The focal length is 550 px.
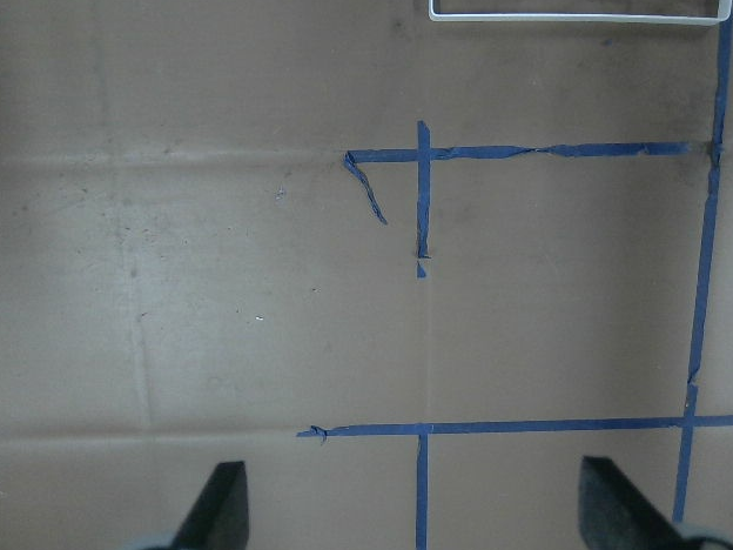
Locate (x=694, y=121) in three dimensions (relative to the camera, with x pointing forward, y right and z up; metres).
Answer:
(0.436, 0.264, 0.123)

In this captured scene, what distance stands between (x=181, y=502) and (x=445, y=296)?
30.7cm

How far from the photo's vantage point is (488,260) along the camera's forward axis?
45.8 centimetres

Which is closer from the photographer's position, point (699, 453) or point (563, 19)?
point (563, 19)

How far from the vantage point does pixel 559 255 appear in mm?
457

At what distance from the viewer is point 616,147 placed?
0.440 m

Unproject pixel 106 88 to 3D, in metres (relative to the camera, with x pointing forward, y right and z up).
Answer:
(0.431, -0.205, 0.147)

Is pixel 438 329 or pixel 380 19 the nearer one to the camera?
pixel 380 19

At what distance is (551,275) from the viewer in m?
0.461

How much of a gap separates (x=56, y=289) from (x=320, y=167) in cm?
24.6

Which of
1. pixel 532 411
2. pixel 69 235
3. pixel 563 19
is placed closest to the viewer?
pixel 563 19

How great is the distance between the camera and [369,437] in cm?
49.0

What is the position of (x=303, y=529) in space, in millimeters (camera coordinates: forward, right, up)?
(508, -58, -237)

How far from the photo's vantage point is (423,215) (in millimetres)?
451

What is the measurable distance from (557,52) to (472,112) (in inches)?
3.11

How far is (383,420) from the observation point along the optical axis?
1.597 ft

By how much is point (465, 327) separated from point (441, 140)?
15.8 centimetres

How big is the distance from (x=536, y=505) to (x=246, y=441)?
0.272m

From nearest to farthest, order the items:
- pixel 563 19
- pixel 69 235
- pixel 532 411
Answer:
pixel 563 19
pixel 69 235
pixel 532 411

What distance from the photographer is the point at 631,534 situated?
116 mm

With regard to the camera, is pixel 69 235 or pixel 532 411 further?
pixel 532 411

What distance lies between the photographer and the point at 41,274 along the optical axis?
18.13 inches

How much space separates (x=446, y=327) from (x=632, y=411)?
186 millimetres
